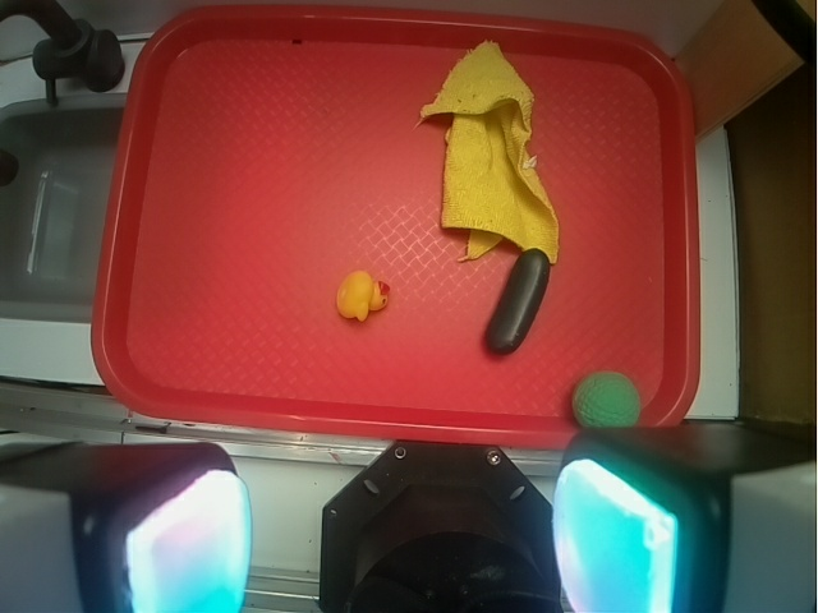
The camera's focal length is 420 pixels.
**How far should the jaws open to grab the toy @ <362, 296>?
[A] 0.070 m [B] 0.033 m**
[B] 0.033 m

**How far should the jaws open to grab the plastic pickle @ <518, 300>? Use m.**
0.026 m.

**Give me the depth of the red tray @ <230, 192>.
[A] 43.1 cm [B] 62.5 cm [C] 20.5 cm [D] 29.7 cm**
[D] 29.7 cm

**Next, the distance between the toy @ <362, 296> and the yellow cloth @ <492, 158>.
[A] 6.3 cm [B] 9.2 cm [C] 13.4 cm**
[C] 13.4 cm

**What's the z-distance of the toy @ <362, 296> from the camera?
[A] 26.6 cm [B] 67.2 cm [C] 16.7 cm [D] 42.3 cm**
[A] 26.6 cm

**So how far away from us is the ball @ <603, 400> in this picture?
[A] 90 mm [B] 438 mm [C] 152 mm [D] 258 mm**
[D] 258 mm

